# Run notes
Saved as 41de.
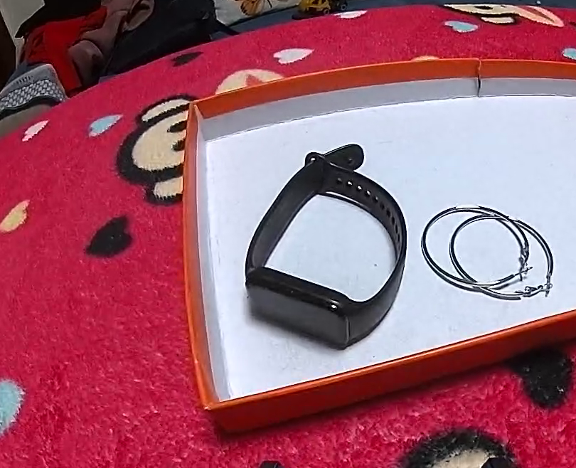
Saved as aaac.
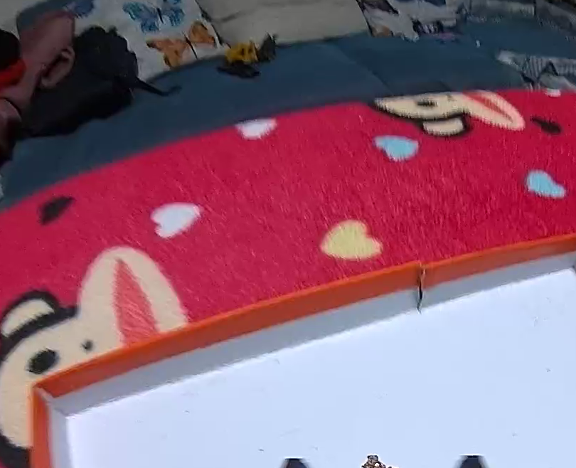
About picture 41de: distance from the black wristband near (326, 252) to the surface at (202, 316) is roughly 6.6 cm
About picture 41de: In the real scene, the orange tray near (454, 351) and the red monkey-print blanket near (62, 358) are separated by 18.2 cm, point to point.
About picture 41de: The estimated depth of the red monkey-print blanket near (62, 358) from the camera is 19.5 cm.
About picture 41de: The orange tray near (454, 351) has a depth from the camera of 12.9 cm.
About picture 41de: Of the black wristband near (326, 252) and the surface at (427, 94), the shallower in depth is the black wristband near (326, 252).
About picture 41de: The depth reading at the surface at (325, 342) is 17.0 cm.
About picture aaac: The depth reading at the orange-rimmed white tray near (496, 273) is 21.1 cm.
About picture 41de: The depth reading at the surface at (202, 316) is 16.3 cm.
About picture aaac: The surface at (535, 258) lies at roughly 21.2 cm from the camera.
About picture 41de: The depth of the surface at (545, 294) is 16.8 cm.
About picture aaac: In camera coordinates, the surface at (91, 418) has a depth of 17.8 cm.
